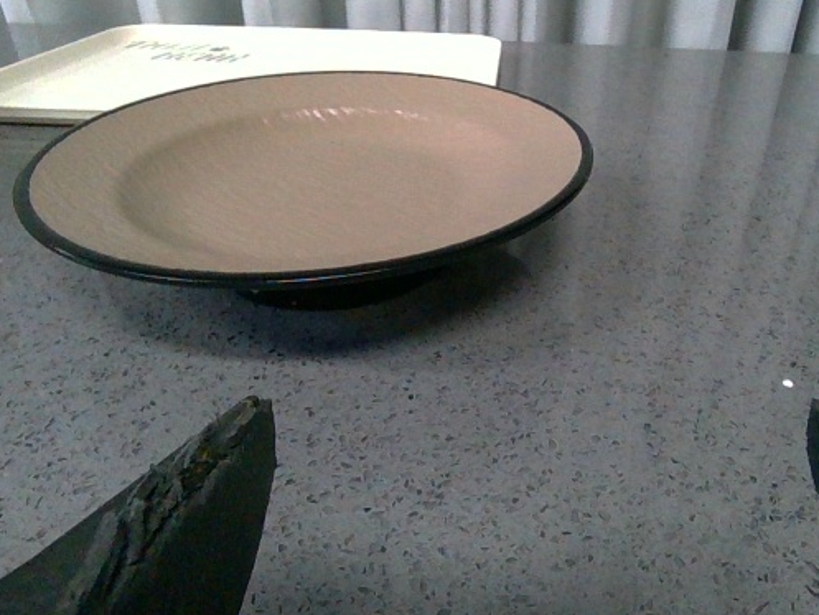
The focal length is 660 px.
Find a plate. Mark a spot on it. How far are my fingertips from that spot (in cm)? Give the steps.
Where the fingertips would meet: pixel (525, 417), depth ≈ 10.0 cm
Plate: pixel (300, 170), depth ≈ 32.4 cm
Forward = object depth − fingertip depth = 32.4 − 10.0 = 22.4 cm
Right of the fingertips ≈ -9.3 cm
Down from the fingertips ≈ -7.2 cm
Distance = √(forward² + right² + down²) = √(22.4² + (-9.3)² + (-7.2)²) = 25.3 cm
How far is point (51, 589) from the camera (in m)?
0.062
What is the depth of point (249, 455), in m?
0.089
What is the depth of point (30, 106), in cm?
44.4
